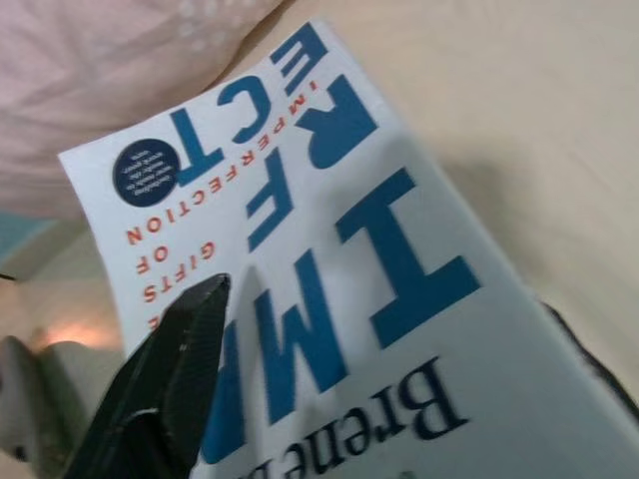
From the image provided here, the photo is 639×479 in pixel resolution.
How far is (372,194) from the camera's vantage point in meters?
0.11

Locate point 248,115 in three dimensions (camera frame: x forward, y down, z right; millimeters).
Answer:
(158, -47, -28)

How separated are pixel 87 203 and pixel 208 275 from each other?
0.185 feet

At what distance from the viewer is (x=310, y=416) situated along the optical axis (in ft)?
0.31

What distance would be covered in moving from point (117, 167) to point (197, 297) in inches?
3.65

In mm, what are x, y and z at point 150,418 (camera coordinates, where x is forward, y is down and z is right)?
(67, 31, -28)

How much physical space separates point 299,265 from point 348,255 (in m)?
0.02

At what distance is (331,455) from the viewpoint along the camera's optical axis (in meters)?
0.09

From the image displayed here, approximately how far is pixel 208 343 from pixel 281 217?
51 millimetres

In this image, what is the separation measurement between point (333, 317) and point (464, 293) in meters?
0.03

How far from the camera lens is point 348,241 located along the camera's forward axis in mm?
106

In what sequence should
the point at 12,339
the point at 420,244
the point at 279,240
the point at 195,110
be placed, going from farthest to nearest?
the point at 12,339
the point at 195,110
the point at 279,240
the point at 420,244

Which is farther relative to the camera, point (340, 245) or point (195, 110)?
point (195, 110)

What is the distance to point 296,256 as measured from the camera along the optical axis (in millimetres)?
117

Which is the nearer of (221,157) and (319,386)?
(319,386)

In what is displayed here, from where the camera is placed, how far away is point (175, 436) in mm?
71

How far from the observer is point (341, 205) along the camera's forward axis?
0.368 ft

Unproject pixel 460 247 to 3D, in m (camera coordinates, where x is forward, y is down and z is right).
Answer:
(0.085, 0.003, 0.030)

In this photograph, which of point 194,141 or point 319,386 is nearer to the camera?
point 319,386

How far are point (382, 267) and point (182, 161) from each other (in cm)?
9.7

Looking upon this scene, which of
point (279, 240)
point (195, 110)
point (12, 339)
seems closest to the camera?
point (279, 240)

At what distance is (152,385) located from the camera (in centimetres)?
7.1

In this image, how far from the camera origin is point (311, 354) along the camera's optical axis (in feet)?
0.34
